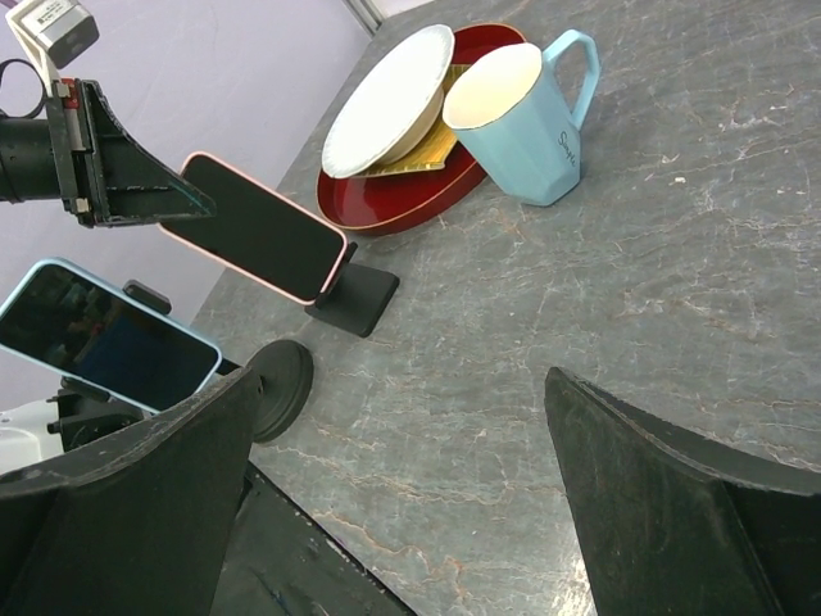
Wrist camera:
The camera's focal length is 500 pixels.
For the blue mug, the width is 11.1 centimetres.
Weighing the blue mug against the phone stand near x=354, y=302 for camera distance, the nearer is the blue mug.
